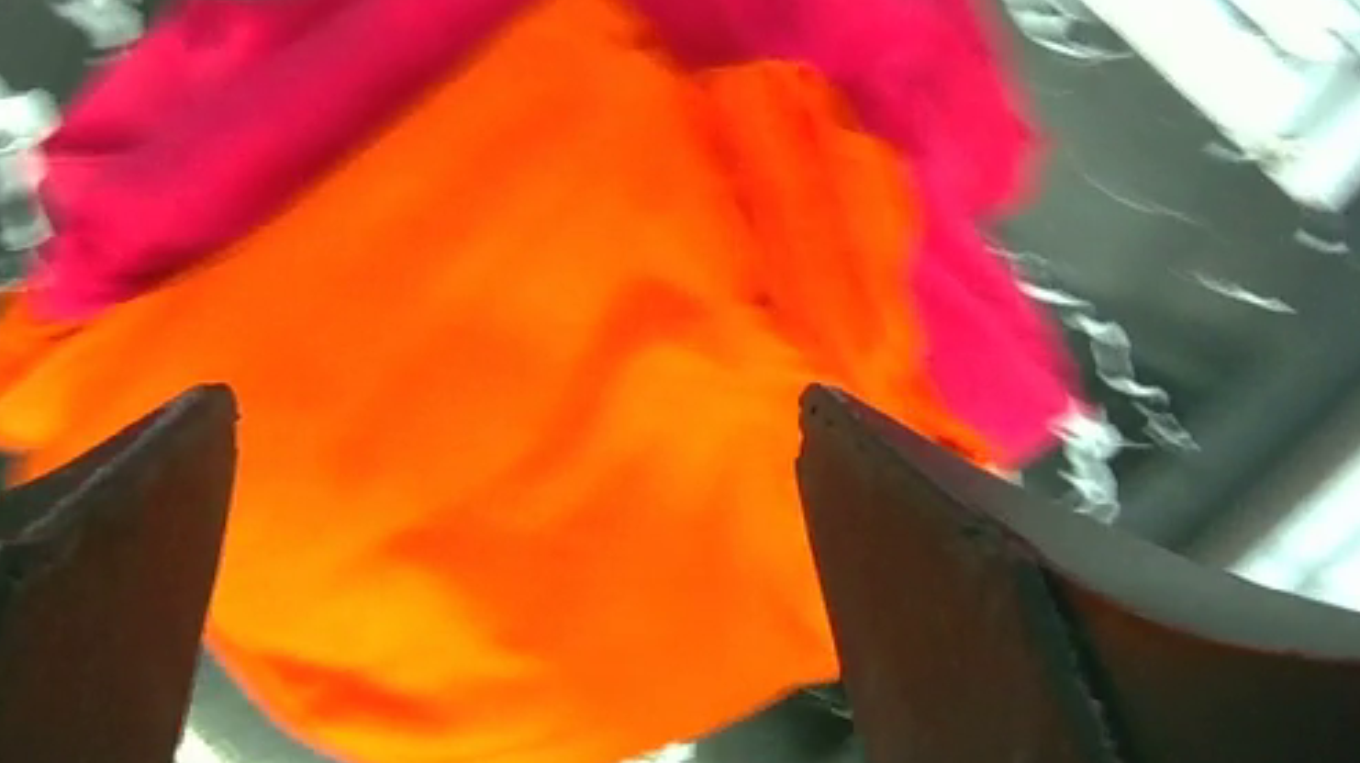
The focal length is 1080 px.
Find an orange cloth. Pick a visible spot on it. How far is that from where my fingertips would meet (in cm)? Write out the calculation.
Where the fingertips would meet: pixel (510, 411), depth ≈ 14.9 cm
Orange cloth: pixel (521, 348), depth ≈ 24.7 cm
Ahead = object depth − fingertip depth = 24.7 − 14.9 = 9.8 cm
Right of the fingertips ≈ 0.1 cm
Down from the fingertips ≈ -0.2 cm
Total distance = √(ahead² + right² + down²) = √(9.8² + 0.1² + (-0.2)²) = 9.8 cm
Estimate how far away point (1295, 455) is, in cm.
33.5
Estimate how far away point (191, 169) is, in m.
0.267
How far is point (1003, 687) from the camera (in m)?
0.087
